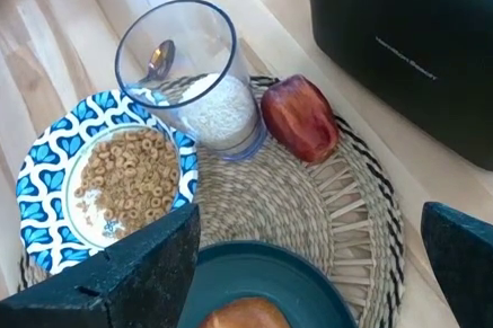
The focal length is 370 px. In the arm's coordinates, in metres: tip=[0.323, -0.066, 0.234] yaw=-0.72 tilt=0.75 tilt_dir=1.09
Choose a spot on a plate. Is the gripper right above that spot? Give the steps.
Plate: at (298, 286)
Where the gripper would land: (353, 273)
Error right in the image ≈ -0.046 m
Error up in the image ≈ -0.011 m
Image right, in the arm's axes = (cos(yaw), sin(yaw)) = (cos(-0.72), sin(-0.72)) = (0.752, -0.659)
Image up, in the arm's axes = (-sin(yaw), cos(yaw)) = (0.659, 0.752)
Move = error right · image right + error up · image up = -0.046 · (0.752, -0.659) + (-0.011) · (0.659, 0.752) = (-0.042, 0.022) m
New position = tip + move = (0.323, -0.066) + (-0.042, 0.022) = (0.281, -0.044) m
Length of the move = √((-0.042)² + 0.022²) = 0.047 m
Lined up (within 0.02 m)? 0.047 ≥ 0.02, so no
